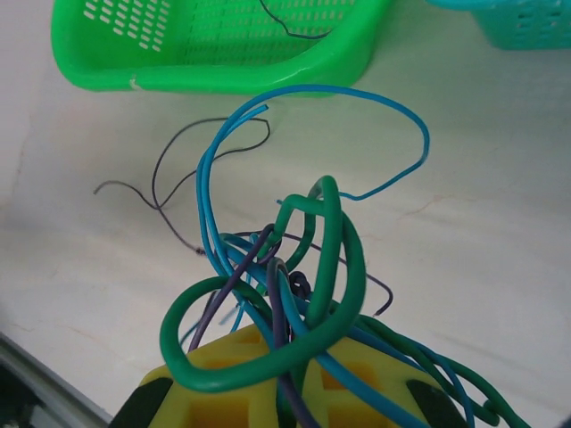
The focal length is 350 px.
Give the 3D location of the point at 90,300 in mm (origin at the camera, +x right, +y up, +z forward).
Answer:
(-201, -90, 362)

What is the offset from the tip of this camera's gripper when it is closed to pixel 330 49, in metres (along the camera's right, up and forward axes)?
(0.021, 0.111, 0.071)

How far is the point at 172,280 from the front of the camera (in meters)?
0.316

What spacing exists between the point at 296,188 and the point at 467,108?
0.420ft

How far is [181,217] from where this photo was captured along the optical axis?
31.9 cm

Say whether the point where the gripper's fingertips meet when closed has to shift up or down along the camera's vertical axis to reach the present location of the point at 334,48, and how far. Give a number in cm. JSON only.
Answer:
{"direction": "up", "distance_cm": 11.2}

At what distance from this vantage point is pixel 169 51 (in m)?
0.334

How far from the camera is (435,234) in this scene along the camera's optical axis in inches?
8.83

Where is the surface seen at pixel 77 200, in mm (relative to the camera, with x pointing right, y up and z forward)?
(-231, 16, 390)

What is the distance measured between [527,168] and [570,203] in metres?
0.029

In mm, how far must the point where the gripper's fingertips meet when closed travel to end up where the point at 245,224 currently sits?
199

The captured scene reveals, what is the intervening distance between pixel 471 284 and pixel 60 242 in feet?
1.347

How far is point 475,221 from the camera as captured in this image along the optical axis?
0.705 ft

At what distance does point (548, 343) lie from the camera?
0.193 metres

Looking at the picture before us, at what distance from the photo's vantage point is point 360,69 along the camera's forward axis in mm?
246

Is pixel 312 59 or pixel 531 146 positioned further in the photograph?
pixel 531 146

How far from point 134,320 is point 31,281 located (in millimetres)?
177

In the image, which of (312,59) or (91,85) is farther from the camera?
(91,85)

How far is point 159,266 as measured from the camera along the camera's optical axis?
32.5 cm

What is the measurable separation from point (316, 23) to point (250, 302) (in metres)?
0.254

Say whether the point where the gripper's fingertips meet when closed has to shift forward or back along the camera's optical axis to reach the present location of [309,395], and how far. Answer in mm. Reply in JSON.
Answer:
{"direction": "back", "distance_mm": 35}

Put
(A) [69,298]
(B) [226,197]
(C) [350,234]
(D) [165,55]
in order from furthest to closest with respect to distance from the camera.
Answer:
(A) [69,298]
(D) [165,55]
(B) [226,197]
(C) [350,234]

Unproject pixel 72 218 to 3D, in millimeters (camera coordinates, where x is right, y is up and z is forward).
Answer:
(-236, -5, 389)

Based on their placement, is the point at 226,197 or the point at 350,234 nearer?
the point at 350,234

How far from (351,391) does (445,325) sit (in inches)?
7.25

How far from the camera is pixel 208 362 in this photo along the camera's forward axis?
7.0 centimetres

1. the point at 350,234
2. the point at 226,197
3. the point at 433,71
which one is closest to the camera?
the point at 350,234
